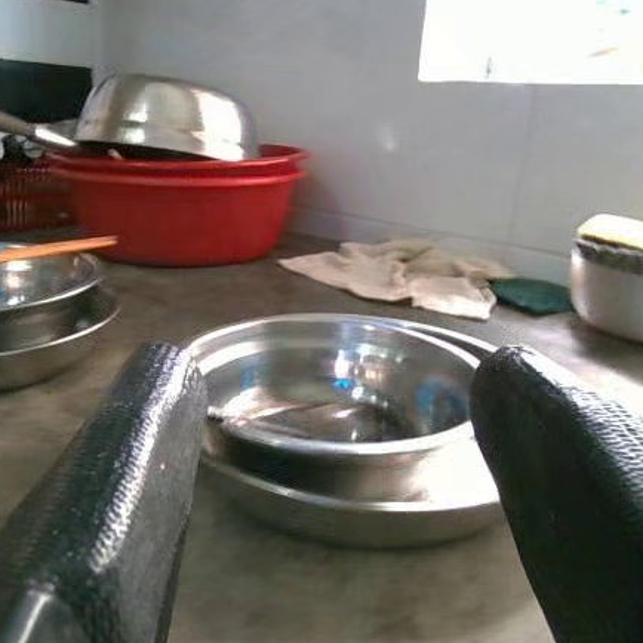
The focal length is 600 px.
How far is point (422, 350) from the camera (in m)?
0.30
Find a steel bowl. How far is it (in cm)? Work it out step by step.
Pixel: (137, 110)
Opposite edges: (85, 105), (254, 126)
Size in pixels = √((254 − 85)² + (126 − 105)²) = 170 px
Actual size ≈ 17.7 cm
Distance from the camera = focal length × actual size / size in pixels = 600 × 17.7 / 170 = 62.5 cm
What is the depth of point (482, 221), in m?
0.64
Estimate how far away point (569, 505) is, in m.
0.07
